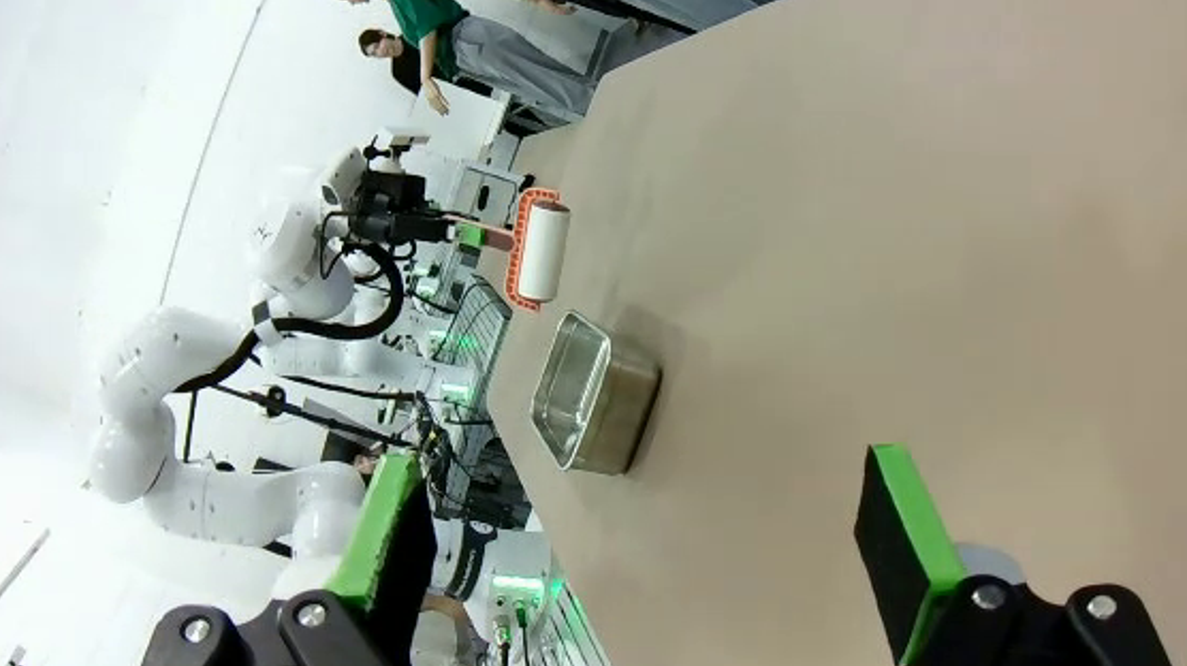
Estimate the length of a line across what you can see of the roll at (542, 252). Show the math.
Actual size ~ 10.8 cm
Edge pixels: (535, 298), (551, 202)
Size in the image = sqrt((551 - 535)**2 + (298 - 202)**2) = 97 px
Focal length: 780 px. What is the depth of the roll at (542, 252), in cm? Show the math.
Distance = focal length * actual size / size in the image = 780 * 10.8 / 97 = 86.8 cm
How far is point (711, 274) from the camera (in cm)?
65.3
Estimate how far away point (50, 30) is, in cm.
383.2
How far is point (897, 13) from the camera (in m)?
0.521
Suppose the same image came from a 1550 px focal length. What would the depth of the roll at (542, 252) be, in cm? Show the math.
Distance = focal length * actual size / size in the image = 1550 * 10.8 / 97 = 172.6 cm
